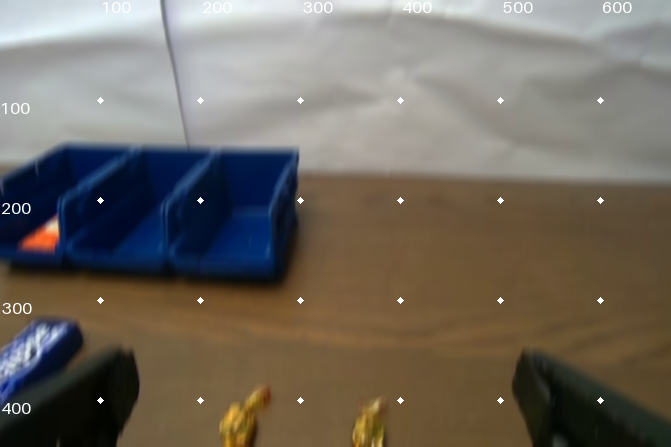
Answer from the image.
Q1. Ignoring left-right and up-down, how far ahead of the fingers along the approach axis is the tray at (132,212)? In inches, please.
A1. 12.9

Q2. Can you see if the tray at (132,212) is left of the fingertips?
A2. Yes.

